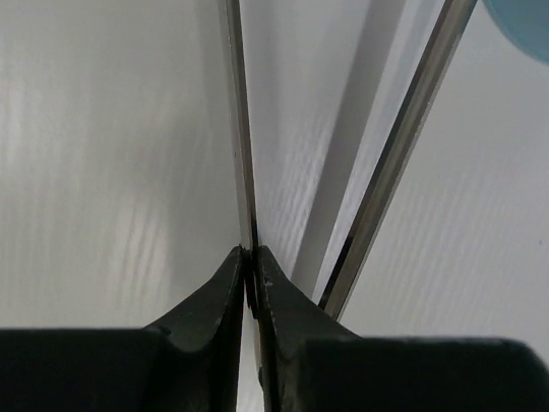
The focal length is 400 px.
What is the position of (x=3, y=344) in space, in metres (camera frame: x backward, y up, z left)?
(-0.033, -0.012, 0.023)

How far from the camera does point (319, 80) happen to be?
5.42 inches

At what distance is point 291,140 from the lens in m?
0.141

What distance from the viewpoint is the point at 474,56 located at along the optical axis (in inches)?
5.68

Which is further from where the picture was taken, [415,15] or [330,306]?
[330,306]

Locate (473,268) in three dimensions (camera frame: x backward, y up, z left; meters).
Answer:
(-0.170, -0.026, -0.083)

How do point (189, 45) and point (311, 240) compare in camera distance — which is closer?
point (189, 45)

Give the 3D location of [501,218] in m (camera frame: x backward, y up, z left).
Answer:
(-0.165, -0.005, -0.093)

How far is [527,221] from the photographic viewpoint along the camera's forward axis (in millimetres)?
167

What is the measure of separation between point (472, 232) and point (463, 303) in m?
0.032

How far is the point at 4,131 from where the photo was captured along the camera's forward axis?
12.6cm

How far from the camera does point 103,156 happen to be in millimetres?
133

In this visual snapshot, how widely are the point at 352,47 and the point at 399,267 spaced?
0.087 m

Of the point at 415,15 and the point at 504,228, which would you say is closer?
the point at 415,15

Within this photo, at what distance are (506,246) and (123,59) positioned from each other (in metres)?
0.165

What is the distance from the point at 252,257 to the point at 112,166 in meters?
0.059

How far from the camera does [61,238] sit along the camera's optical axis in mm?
138

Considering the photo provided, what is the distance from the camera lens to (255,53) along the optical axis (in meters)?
0.131

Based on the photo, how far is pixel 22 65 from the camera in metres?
0.121

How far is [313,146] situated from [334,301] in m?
0.063

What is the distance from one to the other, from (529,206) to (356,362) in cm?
16.5
